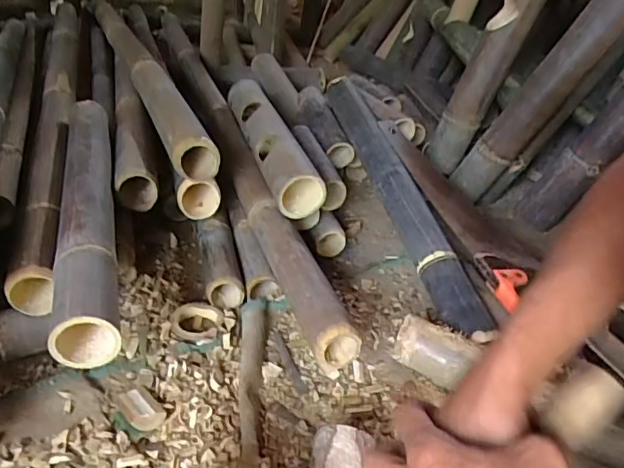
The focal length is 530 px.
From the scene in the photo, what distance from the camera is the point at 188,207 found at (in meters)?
0.832

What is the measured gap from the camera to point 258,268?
77.2cm

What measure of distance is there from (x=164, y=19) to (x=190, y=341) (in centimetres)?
158.1

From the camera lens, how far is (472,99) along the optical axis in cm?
105.5

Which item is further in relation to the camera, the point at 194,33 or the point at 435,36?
the point at 194,33

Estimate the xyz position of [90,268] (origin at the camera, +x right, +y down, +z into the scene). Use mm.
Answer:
(-245, 38, 565)

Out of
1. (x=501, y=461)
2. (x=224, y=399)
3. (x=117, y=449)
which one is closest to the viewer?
(x=501, y=461)

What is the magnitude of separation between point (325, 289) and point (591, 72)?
63.5 cm

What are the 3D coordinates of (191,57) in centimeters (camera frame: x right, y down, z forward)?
(-32.1, -46.9, 138.6)

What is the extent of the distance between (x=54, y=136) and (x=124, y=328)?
39.5 cm

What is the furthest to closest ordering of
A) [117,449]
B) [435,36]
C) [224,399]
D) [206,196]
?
[435,36] → [206,196] → [224,399] → [117,449]

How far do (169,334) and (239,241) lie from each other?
22.3 cm

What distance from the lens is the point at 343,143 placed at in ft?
3.422

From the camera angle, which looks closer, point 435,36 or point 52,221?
point 52,221

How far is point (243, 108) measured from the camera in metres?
1.078

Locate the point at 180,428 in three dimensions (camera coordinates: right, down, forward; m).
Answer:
(-0.148, 0.219, 0.582)

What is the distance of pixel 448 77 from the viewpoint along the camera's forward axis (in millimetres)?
1504

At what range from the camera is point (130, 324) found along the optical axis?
2.352 ft

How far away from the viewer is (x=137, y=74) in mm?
1049

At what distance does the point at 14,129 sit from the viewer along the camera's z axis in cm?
90.9

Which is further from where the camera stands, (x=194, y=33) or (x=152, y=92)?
(x=194, y=33)

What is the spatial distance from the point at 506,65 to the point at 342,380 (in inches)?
26.72

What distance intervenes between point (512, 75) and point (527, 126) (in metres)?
0.117
